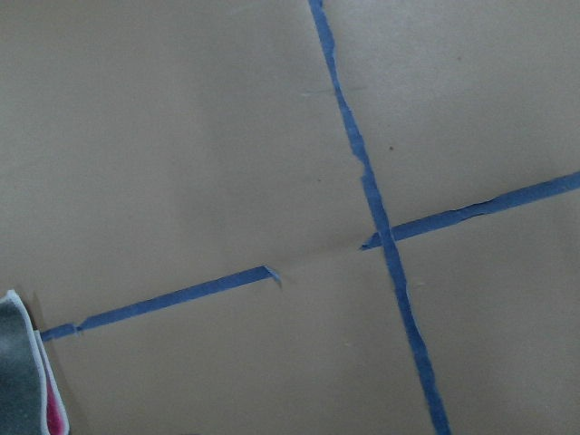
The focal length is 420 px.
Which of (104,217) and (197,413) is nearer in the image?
(197,413)

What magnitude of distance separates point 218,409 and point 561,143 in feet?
0.992

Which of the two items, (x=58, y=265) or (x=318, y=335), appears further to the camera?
(x=58, y=265)

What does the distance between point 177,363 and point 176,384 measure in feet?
0.053

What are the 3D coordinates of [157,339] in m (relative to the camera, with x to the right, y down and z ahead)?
(-0.108, 0.099, 0.337)

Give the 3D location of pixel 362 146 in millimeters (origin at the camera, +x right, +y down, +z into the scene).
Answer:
(51, -50, 301)

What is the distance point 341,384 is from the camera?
11.59 inches

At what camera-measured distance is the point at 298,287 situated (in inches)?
12.10

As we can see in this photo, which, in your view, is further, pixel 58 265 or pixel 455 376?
pixel 58 265

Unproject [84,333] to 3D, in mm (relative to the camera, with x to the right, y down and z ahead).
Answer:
(-176, 101, 357)

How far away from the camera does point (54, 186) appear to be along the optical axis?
37.6 centimetres

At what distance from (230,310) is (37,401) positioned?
0.654ft

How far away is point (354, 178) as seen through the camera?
0.986ft

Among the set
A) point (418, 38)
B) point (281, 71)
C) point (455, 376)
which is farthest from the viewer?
point (281, 71)

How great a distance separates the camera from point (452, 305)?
10.90 inches

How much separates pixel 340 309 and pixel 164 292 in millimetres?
143

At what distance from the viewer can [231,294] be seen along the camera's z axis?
32.2cm

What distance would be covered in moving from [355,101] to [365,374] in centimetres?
19.3

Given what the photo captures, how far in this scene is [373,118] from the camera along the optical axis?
29.9cm

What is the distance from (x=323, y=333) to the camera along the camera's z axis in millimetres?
300

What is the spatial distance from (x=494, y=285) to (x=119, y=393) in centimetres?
30.0

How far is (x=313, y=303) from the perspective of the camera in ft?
0.996

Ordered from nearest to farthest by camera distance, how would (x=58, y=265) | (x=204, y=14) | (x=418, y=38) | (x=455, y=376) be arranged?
(x=455, y=376) → (x=418, y=38) → (x=204, y=14) → (x=58, y=265)
